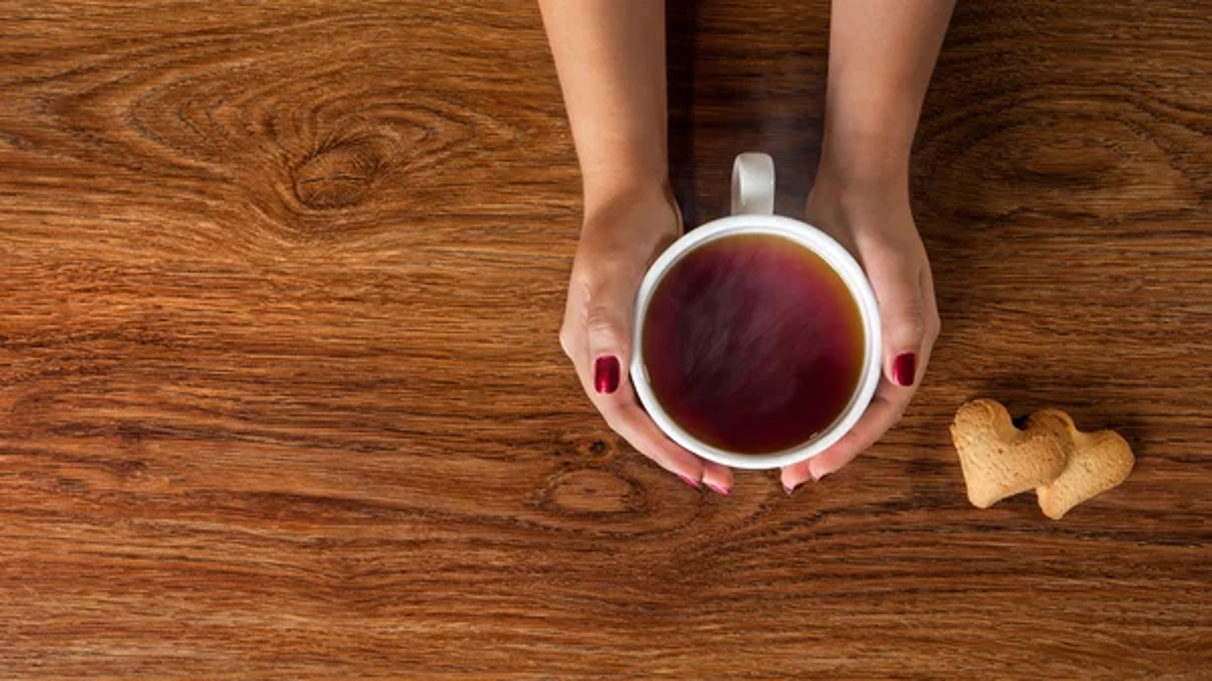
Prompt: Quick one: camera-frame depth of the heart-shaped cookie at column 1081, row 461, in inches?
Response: Roughly 33.2 inches

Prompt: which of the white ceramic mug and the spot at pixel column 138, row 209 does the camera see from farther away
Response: The spot at pixel column 138, row 209

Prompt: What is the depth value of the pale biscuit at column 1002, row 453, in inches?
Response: Roughly 33.0 inches

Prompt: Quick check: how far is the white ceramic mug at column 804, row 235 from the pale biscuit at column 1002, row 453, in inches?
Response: Roughly 6.9 inches

